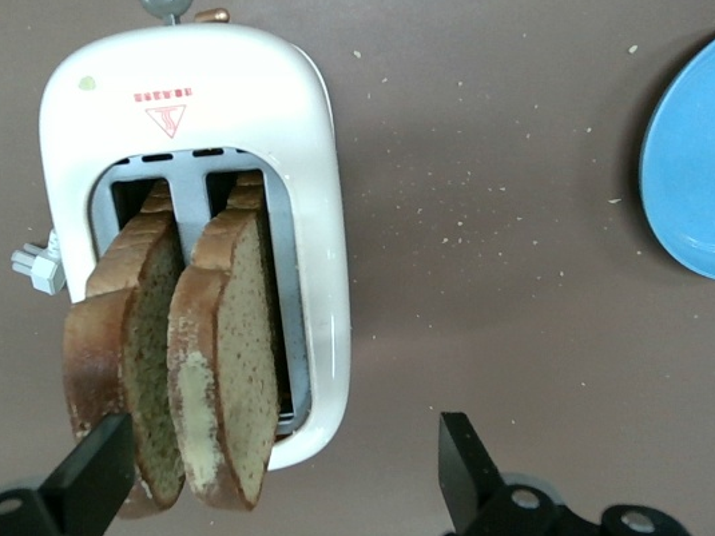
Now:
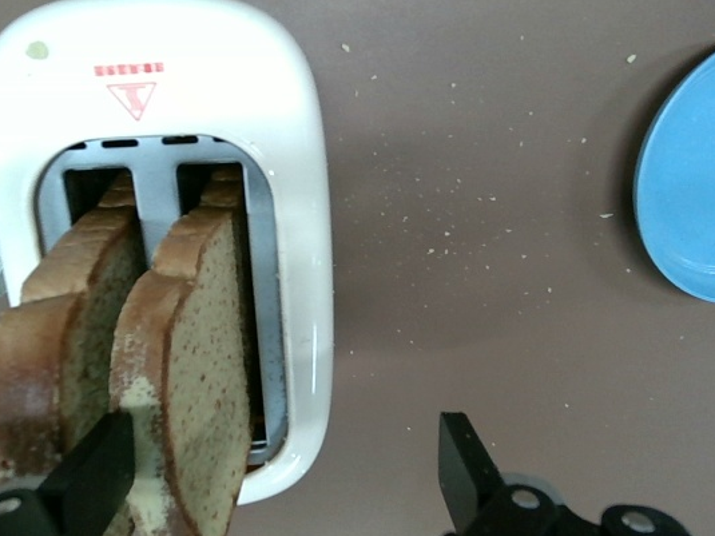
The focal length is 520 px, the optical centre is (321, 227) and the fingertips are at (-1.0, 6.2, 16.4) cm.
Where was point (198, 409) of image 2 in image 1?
[237, 382]
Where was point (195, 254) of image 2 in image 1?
[228, 250]
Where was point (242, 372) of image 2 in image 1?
[269, 355]
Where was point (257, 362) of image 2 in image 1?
[282, 344]
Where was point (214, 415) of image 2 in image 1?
[248, 389]
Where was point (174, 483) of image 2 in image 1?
[223, 442]
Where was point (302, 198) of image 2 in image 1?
[316, 198]
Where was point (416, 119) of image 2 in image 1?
[426, 117]
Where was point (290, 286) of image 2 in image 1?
[308, 276]
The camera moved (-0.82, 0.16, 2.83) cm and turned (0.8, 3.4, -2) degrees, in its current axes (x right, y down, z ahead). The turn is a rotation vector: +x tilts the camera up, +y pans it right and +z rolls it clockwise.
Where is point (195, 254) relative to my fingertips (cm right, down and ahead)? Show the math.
In image 1: (228, 250)
Lens distortion: small
Without the rotation = (228, 250) rotated by (-0.8, -3.4, 2) degrees = (195, 254)
Disparity in x = 195 - 195 = 0 px, too small to triangulate
Depth ≈ 16.9 cm
Right of the camera = (x - centre x) × depth / focal length = (195 - 321) × 16.9 / 520 = -4.1 cm
Down from the camera = (y - centre y) × depth / focal length = (254 - 227) × 16.9 / 520 = 0.9 cm
Offset = (right, down, depth) - fingertips = (-4.1, 0.9, 16.9) - (-1.0, 6.2, 16.4) = (-3.1, -5.3, 0.5) cm
Would closing now pinch that exact spot? no
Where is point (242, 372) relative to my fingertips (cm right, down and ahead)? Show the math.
In image 1: (269, 355)
Lens distortion: small, but the shift is too small to rely on once the turn is undone
Depth ≈ 21.3 cm
Right of the camera = (x - centre x) × depth / focal length = (242 - 321) × 21.3 / 520 = -3.2 cm
Down from the camera = (y - centre y) × depth / focal length = (372 - 227) × 21.3 / 520 = 5.9 cm
Offset = (right, down, depth) - fingertips = (-3.2, 5.9, 21.3) - (-1.0, 6.2, 16.4) = (-2.2, -0.3, 4.9) cm
Would closing now pinch that exact spot? no
